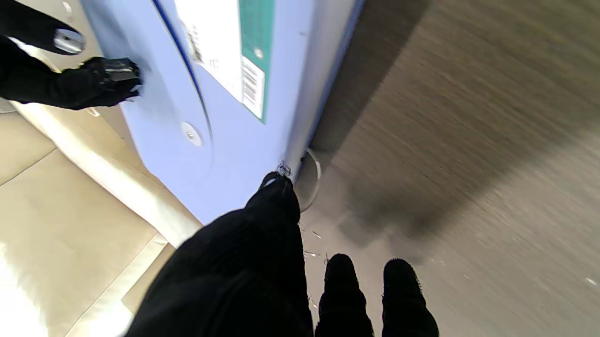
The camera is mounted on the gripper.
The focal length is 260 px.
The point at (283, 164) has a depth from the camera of 15.5 centimeters.
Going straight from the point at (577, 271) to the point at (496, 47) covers 9.8 centimeters.
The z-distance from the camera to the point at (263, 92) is 12.8 centimeters.
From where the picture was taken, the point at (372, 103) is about 12.2 centimeters away.
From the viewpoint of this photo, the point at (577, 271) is 10.3 centimeters away.
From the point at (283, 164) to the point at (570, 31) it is 12.3 centimeters.
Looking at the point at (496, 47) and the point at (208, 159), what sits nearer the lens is the point at (496, 47).
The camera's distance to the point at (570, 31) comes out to 6.9 centimeters.
